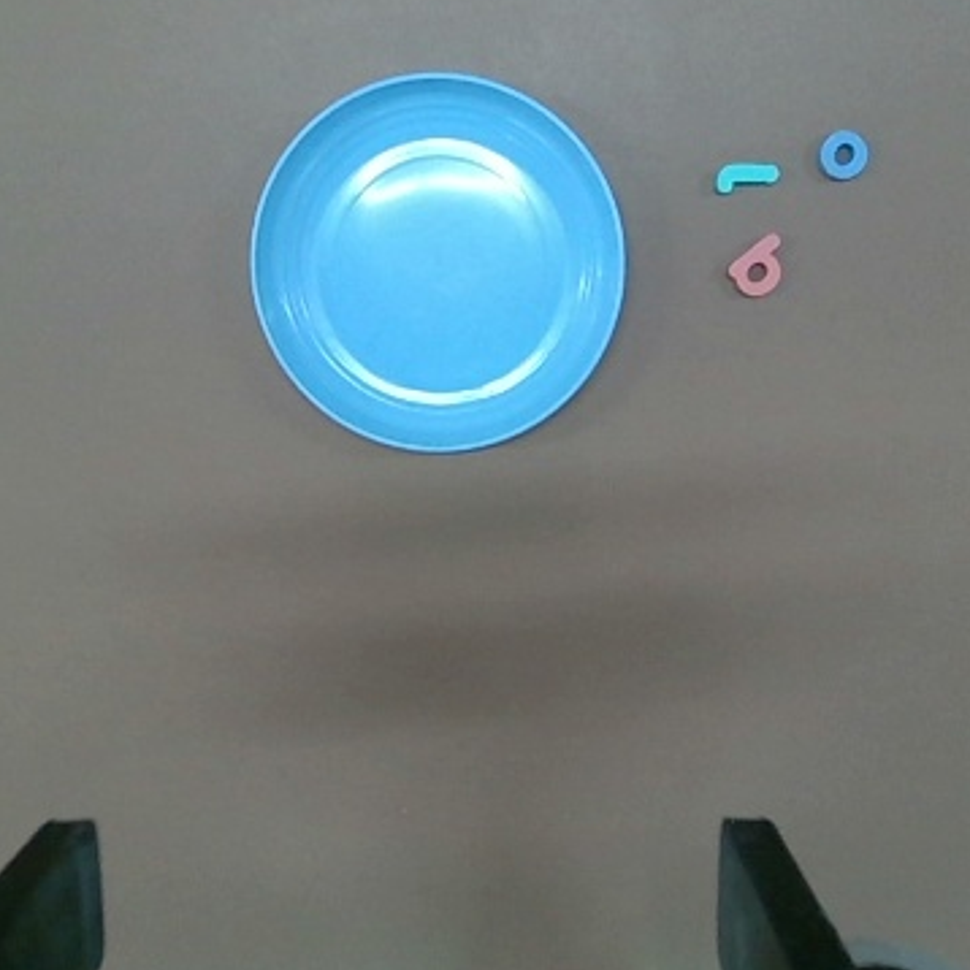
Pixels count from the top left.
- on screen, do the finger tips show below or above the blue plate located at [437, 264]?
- below
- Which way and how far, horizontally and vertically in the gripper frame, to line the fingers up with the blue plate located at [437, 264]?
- left: 0.5 in, then up: 4.9 in
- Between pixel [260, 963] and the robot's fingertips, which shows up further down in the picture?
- pixel [260, 963]
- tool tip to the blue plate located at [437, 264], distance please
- 17.3 in
